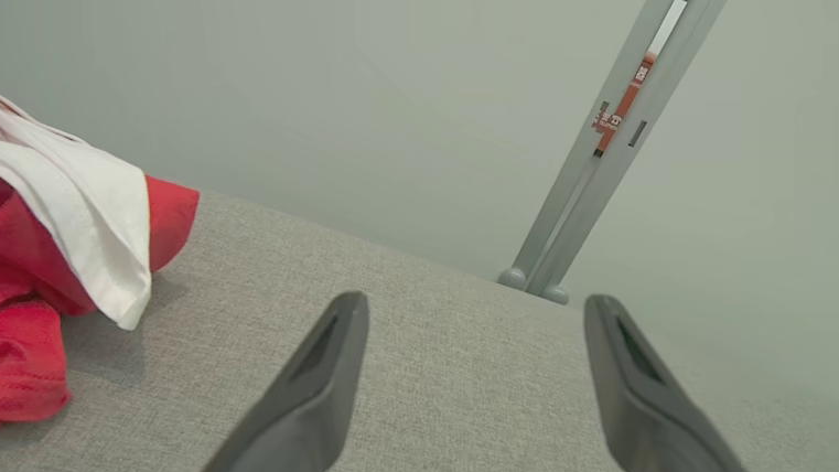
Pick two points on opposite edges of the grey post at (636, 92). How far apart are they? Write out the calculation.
True size ≈ 8.1 cm
Endpoints: (608, 77), (665, 107)
Size in pixels = sqrt((665 - 608)^2 + (107 - 77)^2) = 64 px
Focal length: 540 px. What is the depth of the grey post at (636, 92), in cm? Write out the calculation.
Depth = focal length * true size / size in pixels = 540 * 8.1 / 64 = 68.3 cm
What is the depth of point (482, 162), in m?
0.705
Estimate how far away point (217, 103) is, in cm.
66.4
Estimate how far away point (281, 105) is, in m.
0.666
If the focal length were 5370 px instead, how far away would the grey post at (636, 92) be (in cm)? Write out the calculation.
Depth = focal length * true size / size in pixels = 5370 * 8.1 / 64 = 679.6 cm
